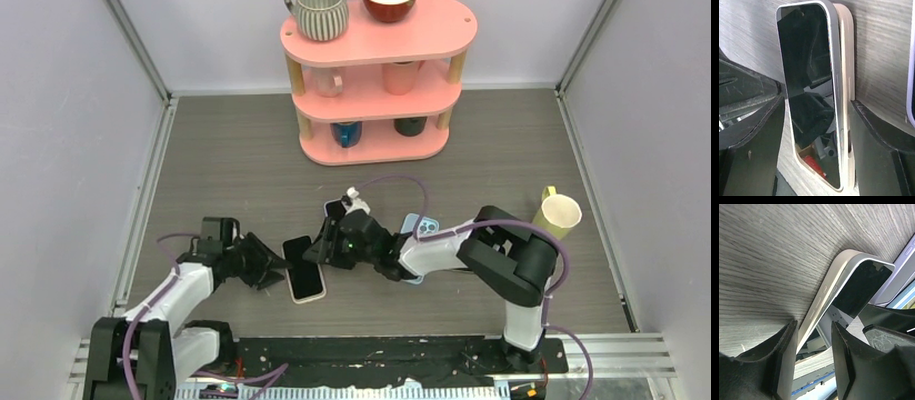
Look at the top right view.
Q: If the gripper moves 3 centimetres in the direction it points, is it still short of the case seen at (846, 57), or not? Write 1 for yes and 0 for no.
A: 0
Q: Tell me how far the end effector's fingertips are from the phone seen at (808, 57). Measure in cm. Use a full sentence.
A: The straight-line distance between the gripper tips and the phone seen at (808, 57) is 3.4 centimetres.
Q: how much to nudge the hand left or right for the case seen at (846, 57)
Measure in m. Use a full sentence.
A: The left/right gap between the gripper fingers and the case seen at (846, 57) measures 0.020 metres to the right.
